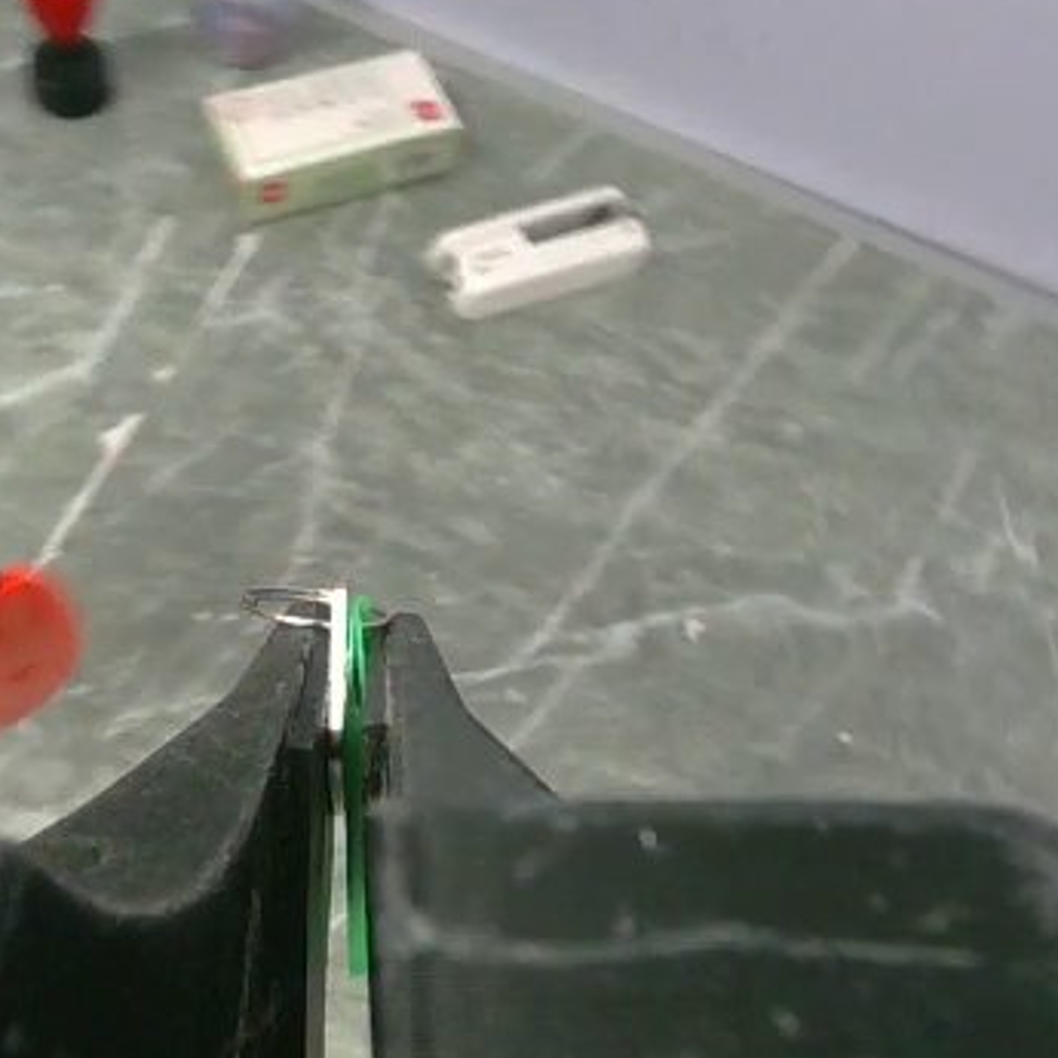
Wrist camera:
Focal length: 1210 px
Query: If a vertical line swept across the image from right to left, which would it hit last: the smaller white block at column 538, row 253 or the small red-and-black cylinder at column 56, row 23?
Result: the small red-and-black cylinder
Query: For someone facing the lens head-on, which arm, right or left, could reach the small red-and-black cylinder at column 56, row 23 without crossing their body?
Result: right
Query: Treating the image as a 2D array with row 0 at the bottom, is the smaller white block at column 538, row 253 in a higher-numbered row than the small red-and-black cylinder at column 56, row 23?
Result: no
